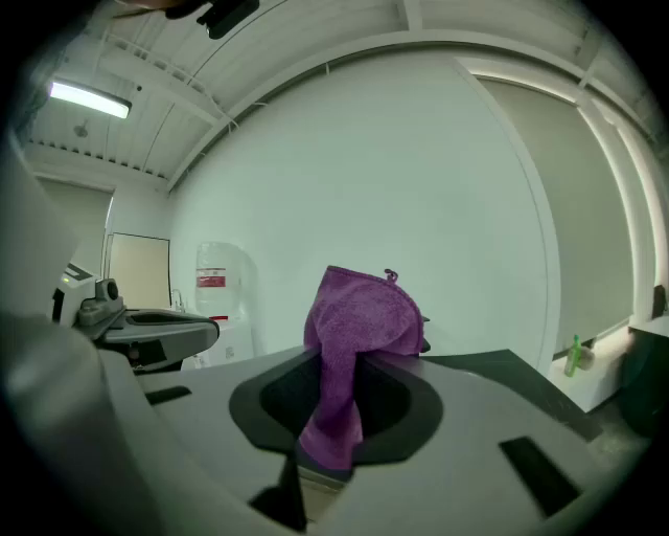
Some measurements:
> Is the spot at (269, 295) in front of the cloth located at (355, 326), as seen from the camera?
Nope
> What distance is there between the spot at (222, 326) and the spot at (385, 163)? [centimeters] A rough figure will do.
Roughly 115 centimeters.
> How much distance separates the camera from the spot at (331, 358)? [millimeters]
About 93 millimeters from the camera.
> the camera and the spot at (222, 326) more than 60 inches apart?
Nope
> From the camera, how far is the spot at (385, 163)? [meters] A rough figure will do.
0.60 meters or so.
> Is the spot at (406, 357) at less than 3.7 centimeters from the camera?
Nope
